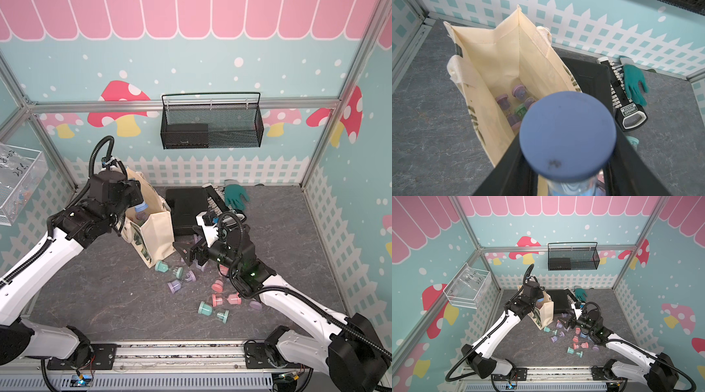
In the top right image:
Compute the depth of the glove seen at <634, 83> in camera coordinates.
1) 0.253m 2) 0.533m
2

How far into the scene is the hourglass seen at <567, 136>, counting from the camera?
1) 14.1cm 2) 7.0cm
2

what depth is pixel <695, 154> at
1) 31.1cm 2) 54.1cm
2

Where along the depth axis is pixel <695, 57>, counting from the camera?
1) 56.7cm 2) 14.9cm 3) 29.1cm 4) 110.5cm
1

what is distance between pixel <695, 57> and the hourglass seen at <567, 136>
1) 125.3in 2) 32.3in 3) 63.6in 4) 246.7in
2

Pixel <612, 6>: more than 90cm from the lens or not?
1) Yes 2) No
2

